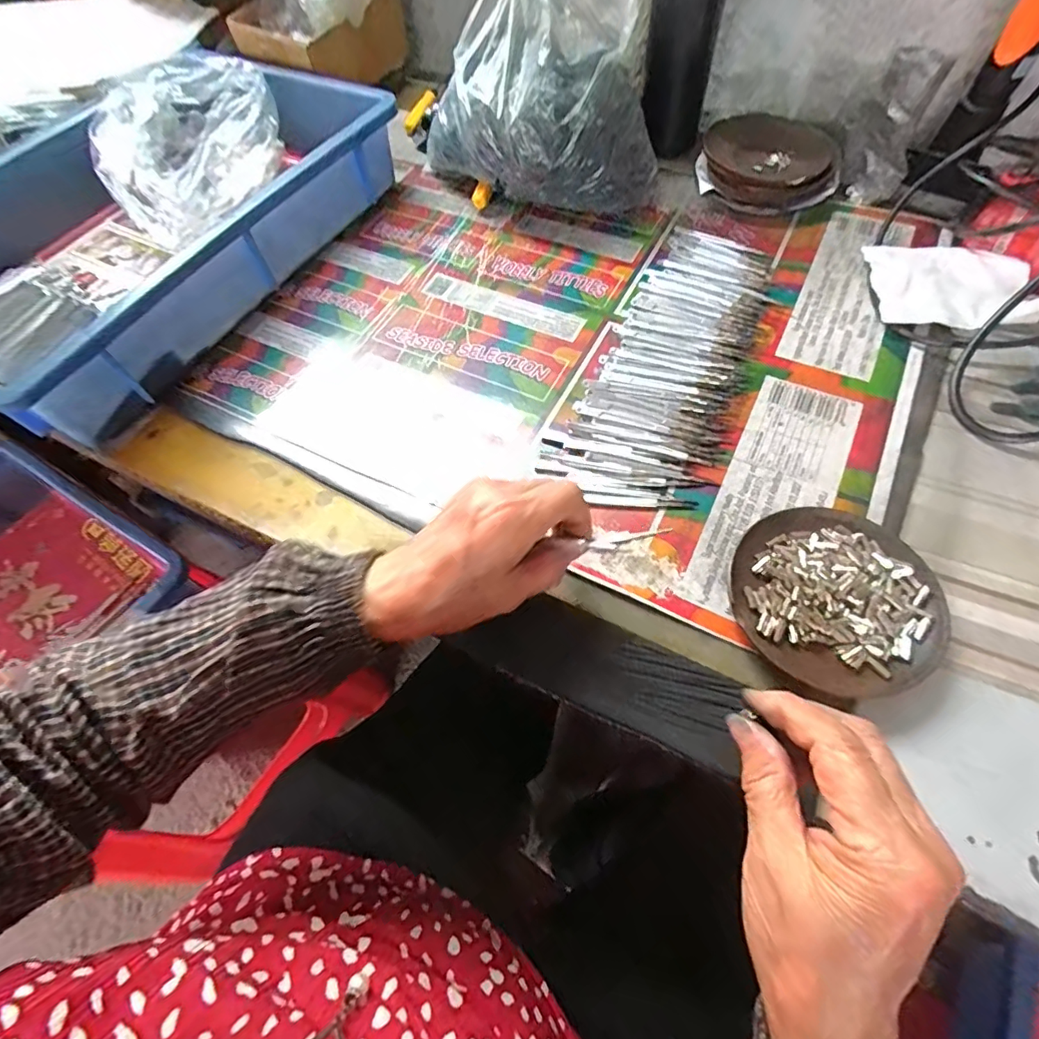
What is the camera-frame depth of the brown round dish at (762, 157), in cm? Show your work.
Edges: (699, 160), (841, 160)
Physical span across the line of sight ~ 14.1 cm
Span in pixels = 841 - 699 = 142 px
Focal length ~ 520 px
Depth = focal length * physical span / span in pixels = 520 * 14.1 / 142 = 51.6 cm
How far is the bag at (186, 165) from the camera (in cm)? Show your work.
Edges: (108, 193), (264, 76)
Physical span across the line of sight ~ 19.2 cm
Span in pixels = sqrt((264 - 108)**2 + (193 - 76)**2) = 195 px
Depth = focal length * physical span / span in pixels = 520 * 19.2 / 195 = 51.2 cm
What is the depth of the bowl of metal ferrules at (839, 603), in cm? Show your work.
Edges: (730, 606), (948, 608)
Physical span across the line of sight ~ 13.1 cm
Span in pixels = sqrt((948 - 730)**2 + (608 - 606)**2) = 218 px
Depth = focal length * physical span / span in pixels = 520 * 13.1 / 218 = 31.2 cm
